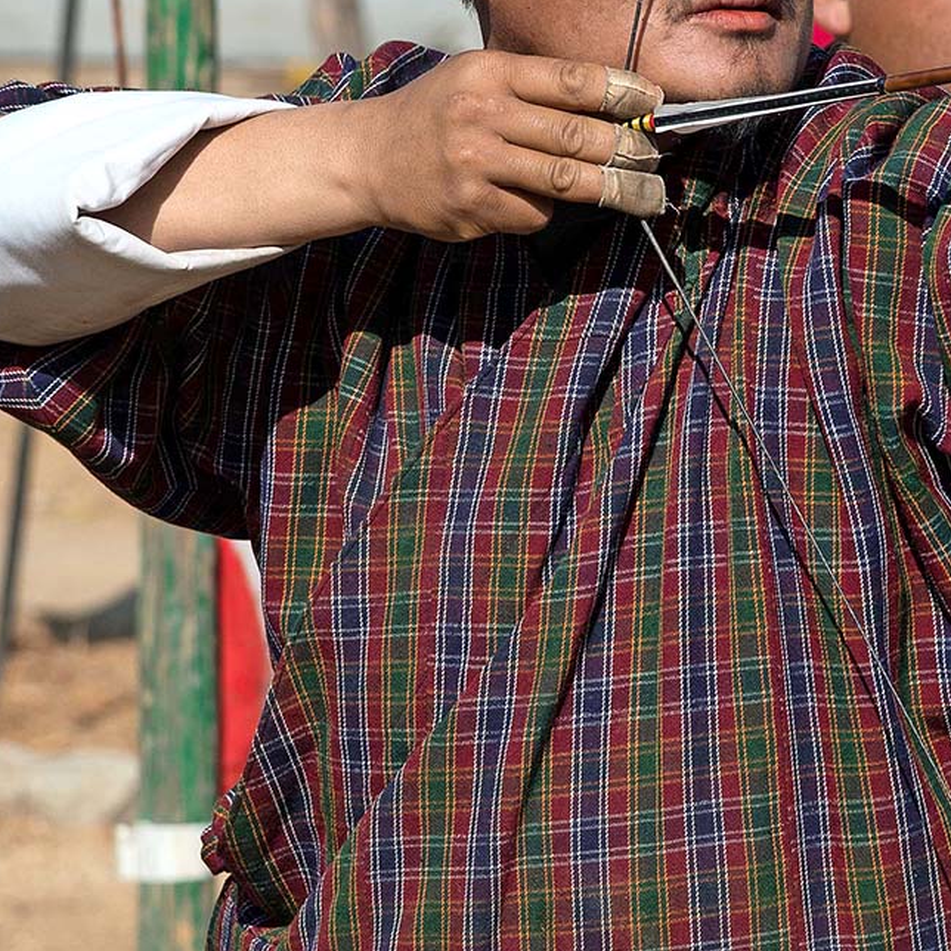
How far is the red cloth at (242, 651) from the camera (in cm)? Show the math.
Edge pixels: (230, 540), (230, 789)
Physical size ~ 37.7 cm
Size in pixels = 789 - 540 = 249 px
Focal length ~ 5180 px
Distance from the camera = focal length * physical size / size in pixels = 5180 * 37.7 / 249 = 784.3 cm
